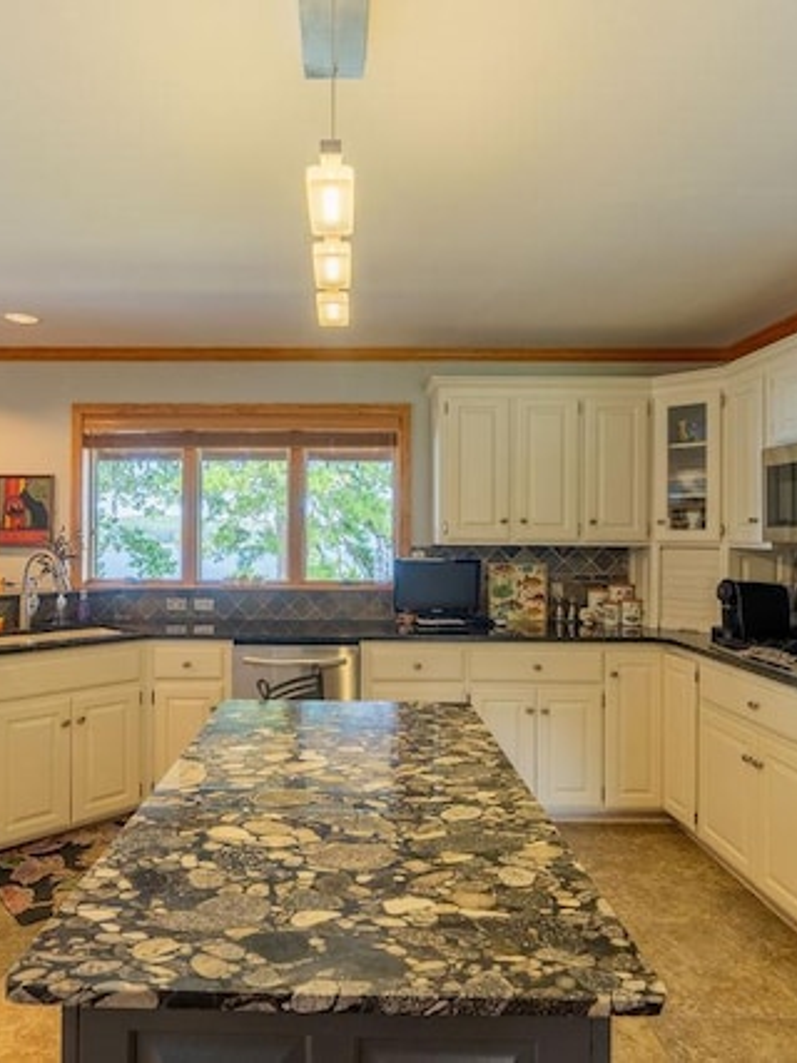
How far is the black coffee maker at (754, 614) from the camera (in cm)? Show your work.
Opposite edges: (720, 610), (791, 610)
Real span ~ 32.4 cm
Span in pixels = 791 - 720 = 71 px
Focal length ~ 750 px
Distance = focal length * real span / span in pixels = 750 * 32.4 / 71 = 342.3 cm
